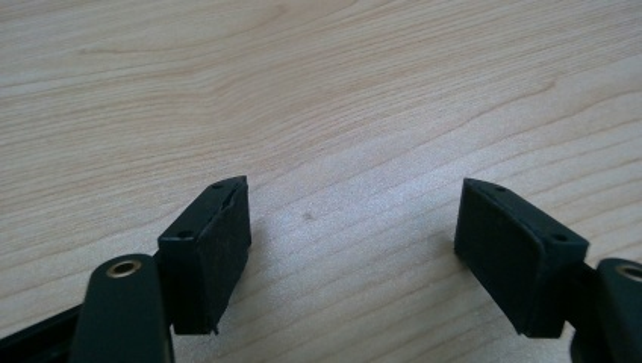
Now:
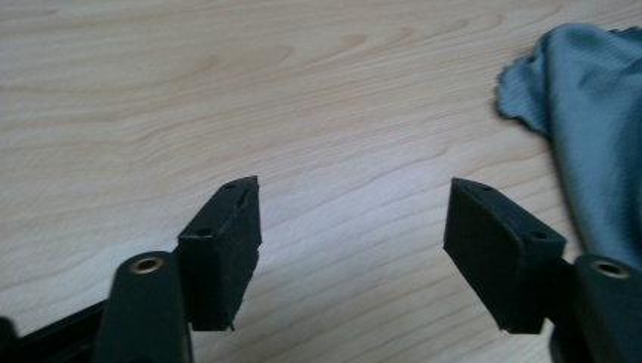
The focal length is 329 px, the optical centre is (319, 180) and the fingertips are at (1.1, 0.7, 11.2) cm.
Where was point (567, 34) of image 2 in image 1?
out of view
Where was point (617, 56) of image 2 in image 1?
out of view
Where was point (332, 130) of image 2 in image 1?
[418, 70]
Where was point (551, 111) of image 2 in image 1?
out of view
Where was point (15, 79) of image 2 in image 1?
[95, 42]
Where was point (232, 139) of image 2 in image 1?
[311, 85]
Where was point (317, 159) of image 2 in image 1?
[405, 100]
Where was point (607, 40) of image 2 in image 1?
out of view
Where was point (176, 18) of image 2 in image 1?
out of view
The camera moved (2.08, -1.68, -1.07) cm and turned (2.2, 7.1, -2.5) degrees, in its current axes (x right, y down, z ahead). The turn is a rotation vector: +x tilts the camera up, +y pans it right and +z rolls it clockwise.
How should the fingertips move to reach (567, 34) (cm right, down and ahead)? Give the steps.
Match in image 1: out of view, so can't triangulate
Depth by eye ≈ 20.4 cm
Right of the camera ≈ 15.5 cm
Down from the camera ≈ -9.2 cm
Offset = (right, down, depth) - fingertips = (15.5, -9.2, 20.4) - (1.1, 0.7, 11.2) = (14.4, -9.9, 9.2) cm
If I closed now, would that point be between the fingertips? no
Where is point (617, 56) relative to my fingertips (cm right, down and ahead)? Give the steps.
Match in image 1: out of view, so can't triangulate
Depth by eye ≈ 21.1 cm
Right of the camera ≈ 19.3 cm
Down from the camera ≈ -8.1 cm
Offset = (right, down, depth) - fingertips = (19.3, -8.1, 21.1) - (1.1, 0.7, 11.2) = (18.2, -8.8, 9.9) cm
If I closed now, would that point be between the fingertips? no
